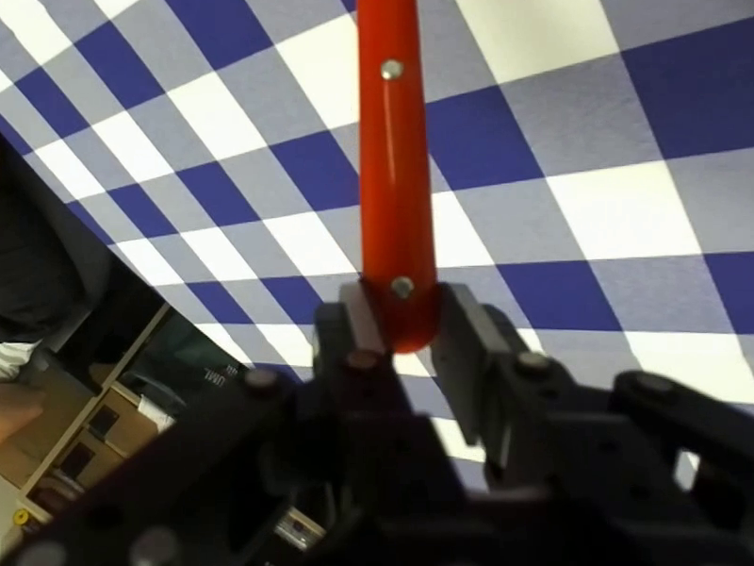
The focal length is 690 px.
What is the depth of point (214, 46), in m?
0.304
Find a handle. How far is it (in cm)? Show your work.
Pixel: (394, 156)
Opposite edges: (359, 169), (428, 164)
Apparent size = √((428 - 359)² + (169 - 164)²) = 69 px
Physical size ≈ 1.6 cm
Distance = focal length × physical size / apparent size = 690 × 1.6 / 69 = 16.0 cm
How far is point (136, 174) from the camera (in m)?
0.418
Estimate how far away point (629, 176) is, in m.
0.241
